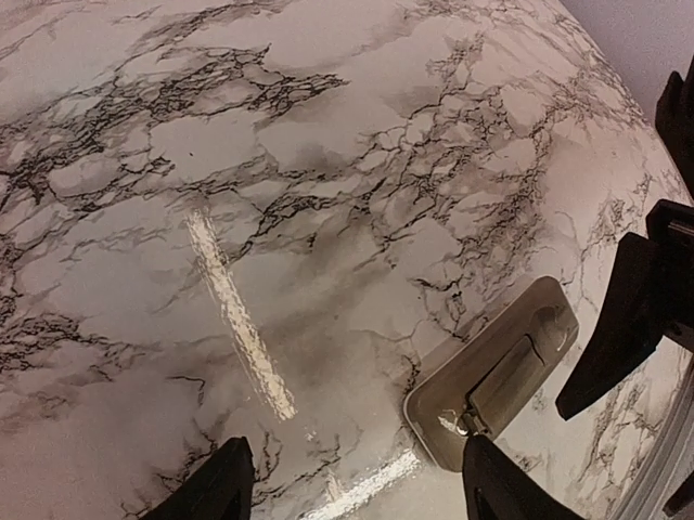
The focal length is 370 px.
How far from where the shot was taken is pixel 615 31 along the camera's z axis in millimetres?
442

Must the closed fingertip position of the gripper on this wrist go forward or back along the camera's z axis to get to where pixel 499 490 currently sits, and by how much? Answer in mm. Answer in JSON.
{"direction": "back", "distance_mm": 27}

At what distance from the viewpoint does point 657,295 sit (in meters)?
0.12

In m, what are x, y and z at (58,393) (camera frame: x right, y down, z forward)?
(-0.128, 0.054, 0.116)

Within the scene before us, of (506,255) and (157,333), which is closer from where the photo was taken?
(157,333)

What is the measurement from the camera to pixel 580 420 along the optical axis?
0.21 metres

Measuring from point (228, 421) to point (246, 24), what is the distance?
0.24 meters

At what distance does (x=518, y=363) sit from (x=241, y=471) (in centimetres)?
14.3

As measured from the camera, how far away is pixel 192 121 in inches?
6.77

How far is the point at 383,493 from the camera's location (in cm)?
15.3

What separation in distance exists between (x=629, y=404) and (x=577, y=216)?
0.17 meters

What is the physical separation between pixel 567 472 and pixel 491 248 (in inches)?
6.48

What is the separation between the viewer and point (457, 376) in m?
0.16

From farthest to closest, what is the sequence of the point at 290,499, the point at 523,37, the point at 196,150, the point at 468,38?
the point at 523,37
the point at 468,38
the point at 196,150
the point at 290,499

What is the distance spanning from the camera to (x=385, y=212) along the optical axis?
196mm

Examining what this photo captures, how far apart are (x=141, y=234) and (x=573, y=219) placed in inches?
11.74

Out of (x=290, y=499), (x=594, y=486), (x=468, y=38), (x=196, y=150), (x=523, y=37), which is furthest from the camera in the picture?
(x=523, y=37)

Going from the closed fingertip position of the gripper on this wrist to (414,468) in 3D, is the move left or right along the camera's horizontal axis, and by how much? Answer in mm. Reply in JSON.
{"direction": "right", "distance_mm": 29}

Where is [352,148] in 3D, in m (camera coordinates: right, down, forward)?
(0.000, -0.067, 0.201)

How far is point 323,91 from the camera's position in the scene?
0.678 ft

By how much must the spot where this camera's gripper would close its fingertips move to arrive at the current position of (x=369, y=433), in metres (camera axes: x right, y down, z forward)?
(0.006, 0.025, 0.067)

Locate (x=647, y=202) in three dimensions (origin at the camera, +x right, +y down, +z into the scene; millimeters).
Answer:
(355, -79, 339)

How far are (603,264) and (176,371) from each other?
0.32m

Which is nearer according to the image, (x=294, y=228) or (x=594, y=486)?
(x=294, y=228)

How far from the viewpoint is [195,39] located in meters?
0.19

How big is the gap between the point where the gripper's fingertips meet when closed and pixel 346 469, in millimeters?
71
